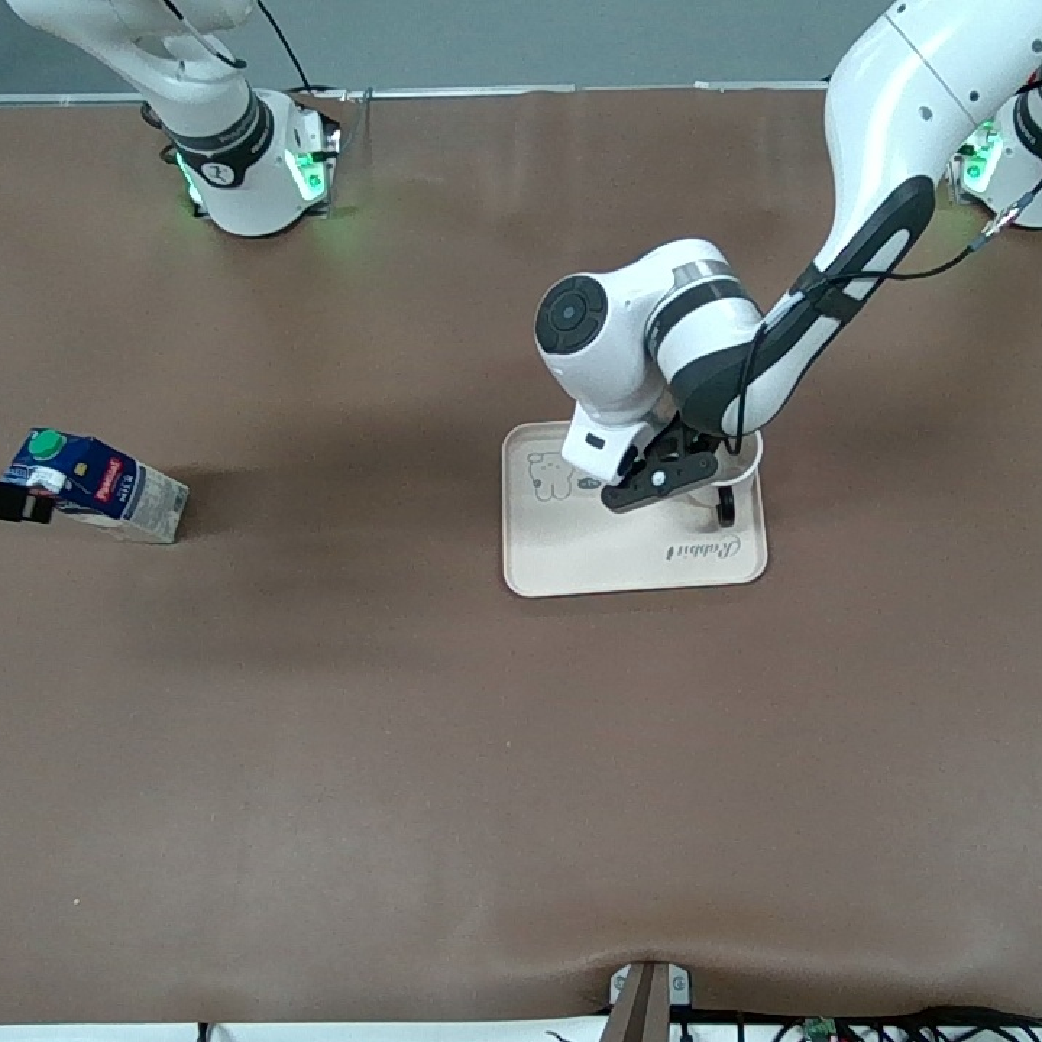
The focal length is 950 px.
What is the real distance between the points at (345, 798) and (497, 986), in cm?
25.3
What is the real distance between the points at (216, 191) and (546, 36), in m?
1.522
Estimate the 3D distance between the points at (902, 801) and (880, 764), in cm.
4.2
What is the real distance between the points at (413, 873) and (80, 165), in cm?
107.6
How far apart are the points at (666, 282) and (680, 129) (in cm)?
65.5
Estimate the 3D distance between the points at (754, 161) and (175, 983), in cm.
119.3
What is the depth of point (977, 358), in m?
1.201
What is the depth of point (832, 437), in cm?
116.3
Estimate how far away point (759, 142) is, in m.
1.313
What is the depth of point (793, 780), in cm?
102.3
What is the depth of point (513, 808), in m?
1.021
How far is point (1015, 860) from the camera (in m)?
0.988
